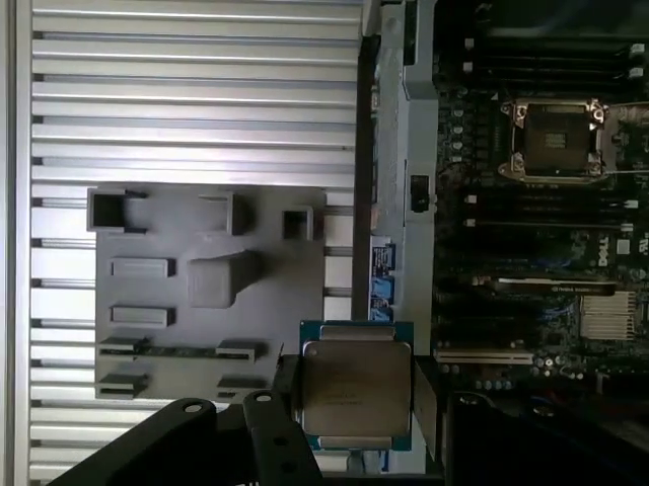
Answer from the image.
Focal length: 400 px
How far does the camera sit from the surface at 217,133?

approximately 38.3 cm

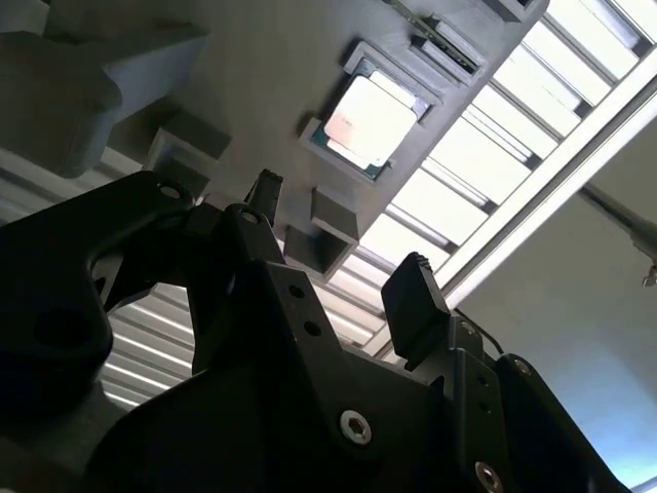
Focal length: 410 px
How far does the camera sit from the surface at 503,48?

approximately 22.1 cm

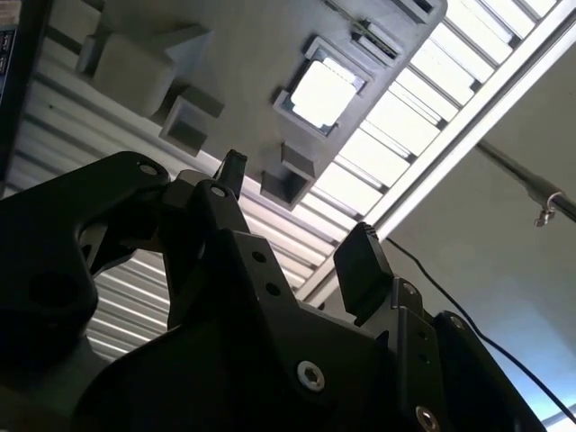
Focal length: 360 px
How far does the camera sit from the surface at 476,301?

approximately 158.9 cm

